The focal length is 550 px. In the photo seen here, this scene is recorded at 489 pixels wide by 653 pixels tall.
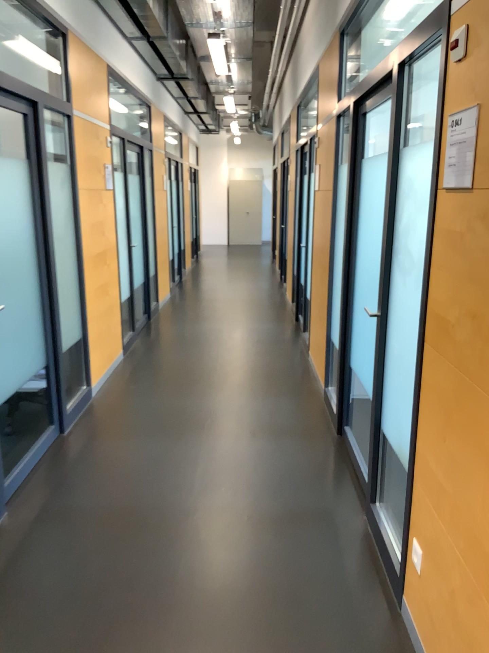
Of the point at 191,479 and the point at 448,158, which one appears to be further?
the point at 191,479

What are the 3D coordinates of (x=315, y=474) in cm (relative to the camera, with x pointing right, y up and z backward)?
(41, -88, -310)

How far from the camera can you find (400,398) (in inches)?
83.2

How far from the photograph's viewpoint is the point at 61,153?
10.9 ft

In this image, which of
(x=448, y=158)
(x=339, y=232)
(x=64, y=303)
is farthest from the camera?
(x=339, y=232)

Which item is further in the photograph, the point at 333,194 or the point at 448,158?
the point at 333,194

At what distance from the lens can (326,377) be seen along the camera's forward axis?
4172 mm

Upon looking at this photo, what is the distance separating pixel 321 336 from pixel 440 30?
265cm

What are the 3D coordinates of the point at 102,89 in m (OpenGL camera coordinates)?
(-1.09, 1.76, -4.19)

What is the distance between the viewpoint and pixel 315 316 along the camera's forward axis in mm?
4457

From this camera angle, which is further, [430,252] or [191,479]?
[191,479]

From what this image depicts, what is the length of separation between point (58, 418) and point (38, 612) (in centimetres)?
154

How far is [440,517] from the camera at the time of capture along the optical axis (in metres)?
1.65

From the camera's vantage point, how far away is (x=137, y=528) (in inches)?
102

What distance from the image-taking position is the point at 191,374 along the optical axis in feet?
15.5

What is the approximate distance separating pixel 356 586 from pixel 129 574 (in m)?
0.94

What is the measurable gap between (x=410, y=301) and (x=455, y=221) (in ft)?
1.84

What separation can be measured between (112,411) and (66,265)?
1.10m

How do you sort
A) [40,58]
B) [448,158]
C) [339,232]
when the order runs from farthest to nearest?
1. [40,58]
2. [339,232]
3. [448,158]

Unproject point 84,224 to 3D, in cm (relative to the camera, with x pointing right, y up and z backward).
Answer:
(-121, 72, -414)

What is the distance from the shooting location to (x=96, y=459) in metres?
3.24

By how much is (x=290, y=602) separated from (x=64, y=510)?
4.08ft

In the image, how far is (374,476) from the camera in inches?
99.4
